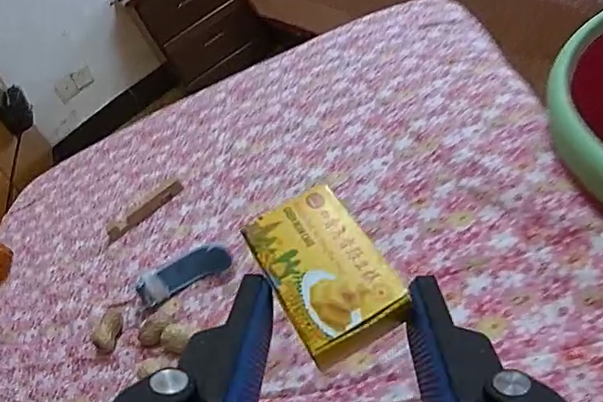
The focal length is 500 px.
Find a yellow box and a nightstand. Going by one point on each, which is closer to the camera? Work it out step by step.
Yellow box: pixel (337, 287), depth: about 11.5 cm
Nightstand: pixel (197, 19), depth: about 183.8 cm
Compare the depths: 11.5 < 183.8
Closer: yellow box
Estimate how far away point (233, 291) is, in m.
0.282
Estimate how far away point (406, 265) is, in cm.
24.5
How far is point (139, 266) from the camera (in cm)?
33.5
